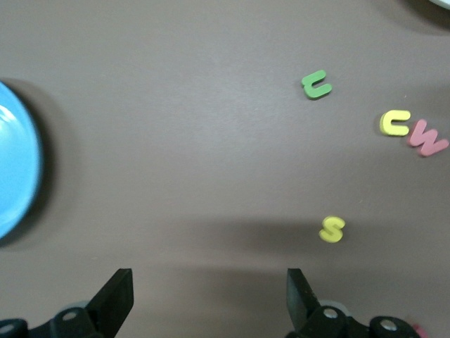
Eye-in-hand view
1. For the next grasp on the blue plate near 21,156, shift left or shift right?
Pretty sure it's left.
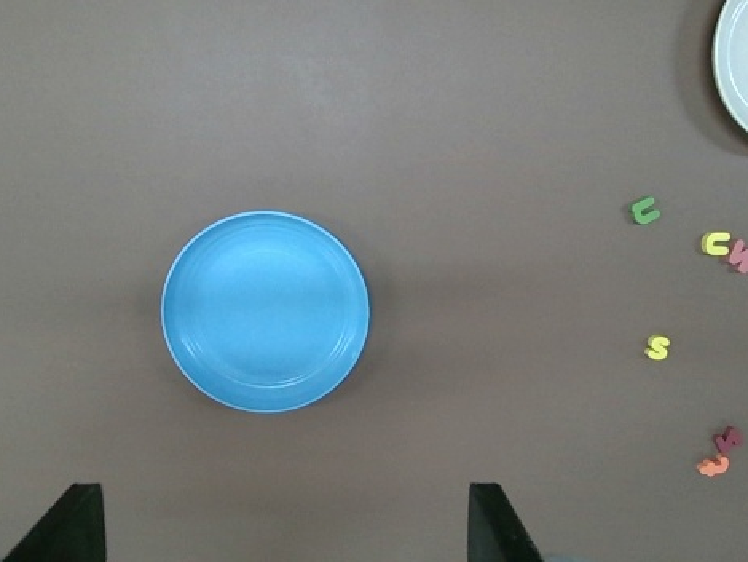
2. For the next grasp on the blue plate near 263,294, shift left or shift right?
Pretty sure it's left.
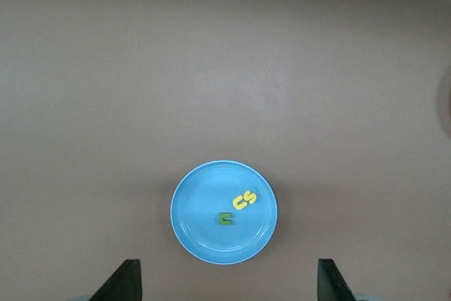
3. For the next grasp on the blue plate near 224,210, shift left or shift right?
Pretty sure it's left.
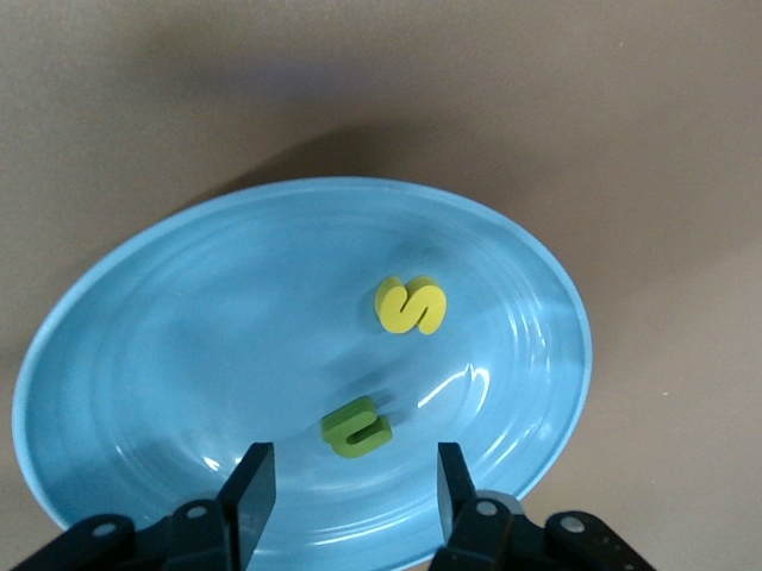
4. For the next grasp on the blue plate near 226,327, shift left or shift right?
Pretty sure it's left.
